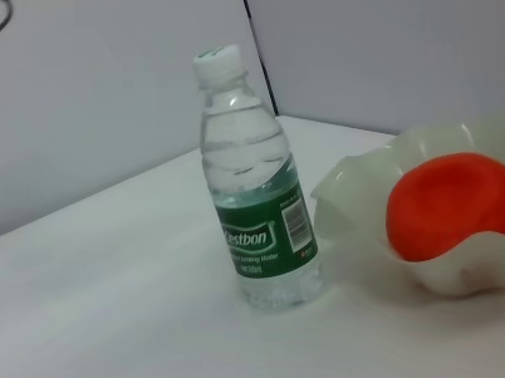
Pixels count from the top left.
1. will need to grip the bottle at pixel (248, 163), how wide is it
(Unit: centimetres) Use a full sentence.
In reality, the bottle at pixel (248, 163) is 5.7 centimetres wide.
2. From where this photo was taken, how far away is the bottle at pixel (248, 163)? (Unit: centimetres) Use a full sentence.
The bottle at pixel (248, 163) appears at a camera distance of 48.7 centimetres.
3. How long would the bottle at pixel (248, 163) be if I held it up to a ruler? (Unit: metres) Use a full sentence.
The longest measurement of the bottle at pixel (248, 163) is around 0.179 metres.
